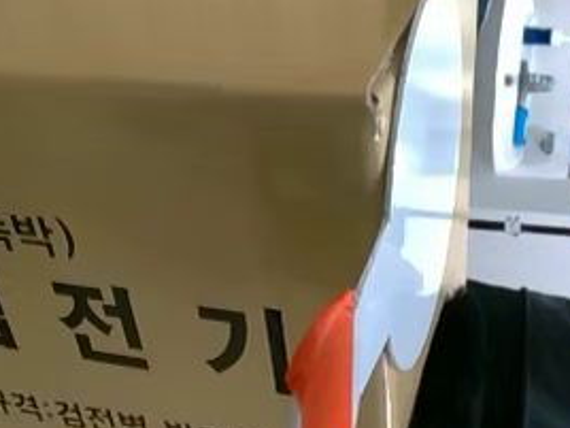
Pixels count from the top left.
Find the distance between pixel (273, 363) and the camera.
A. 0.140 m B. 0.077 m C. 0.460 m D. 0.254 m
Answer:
A
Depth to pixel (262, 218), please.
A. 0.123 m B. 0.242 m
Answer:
A
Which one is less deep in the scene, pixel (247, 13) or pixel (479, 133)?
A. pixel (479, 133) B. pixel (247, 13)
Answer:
B
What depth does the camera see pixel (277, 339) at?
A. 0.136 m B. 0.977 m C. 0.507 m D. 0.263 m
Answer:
A
